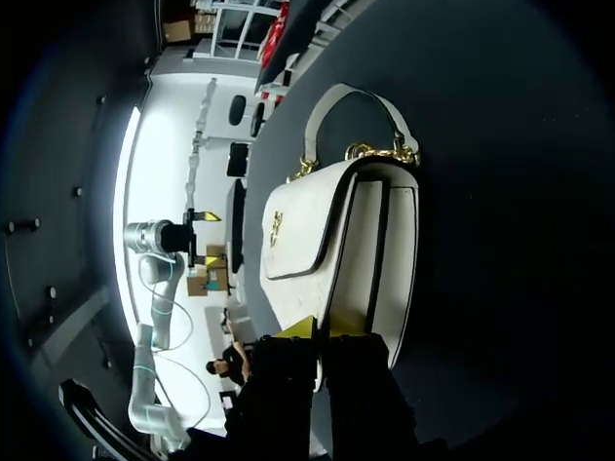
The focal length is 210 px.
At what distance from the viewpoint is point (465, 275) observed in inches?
3.40

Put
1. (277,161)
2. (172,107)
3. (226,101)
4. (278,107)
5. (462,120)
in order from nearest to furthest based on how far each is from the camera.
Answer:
(462,120), (277,161), (278,107), (172,107), (226,101)

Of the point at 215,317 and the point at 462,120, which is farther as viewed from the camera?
the point at 215,317

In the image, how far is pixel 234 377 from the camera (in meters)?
2.14

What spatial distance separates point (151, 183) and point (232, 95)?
74.98 inches

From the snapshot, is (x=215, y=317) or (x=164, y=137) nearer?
(x=164, y=137)

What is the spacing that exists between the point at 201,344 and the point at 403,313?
366.4cm

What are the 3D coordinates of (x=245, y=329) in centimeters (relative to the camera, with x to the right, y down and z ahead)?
(-94.6, 146.3, 271.5)

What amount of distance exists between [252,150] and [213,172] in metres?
2.40

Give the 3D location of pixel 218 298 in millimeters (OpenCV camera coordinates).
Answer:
(-1367, 1025, 2824)

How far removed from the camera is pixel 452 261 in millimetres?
95

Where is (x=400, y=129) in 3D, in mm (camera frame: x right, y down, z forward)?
(64, -73, 123)

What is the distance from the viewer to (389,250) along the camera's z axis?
0.12m

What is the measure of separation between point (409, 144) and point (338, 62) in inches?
7.67

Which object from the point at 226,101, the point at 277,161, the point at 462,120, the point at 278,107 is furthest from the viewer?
the point at 226,101

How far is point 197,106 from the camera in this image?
2453 mm

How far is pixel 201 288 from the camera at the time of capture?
2360 mm

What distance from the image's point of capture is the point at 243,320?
107.45 inches

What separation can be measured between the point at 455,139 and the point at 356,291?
0.355ft

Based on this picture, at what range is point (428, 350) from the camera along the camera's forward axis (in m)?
0.10

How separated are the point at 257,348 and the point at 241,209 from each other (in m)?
1.45

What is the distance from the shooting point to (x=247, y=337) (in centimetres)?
270.9

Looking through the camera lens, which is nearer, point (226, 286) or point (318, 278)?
point (318, 278)
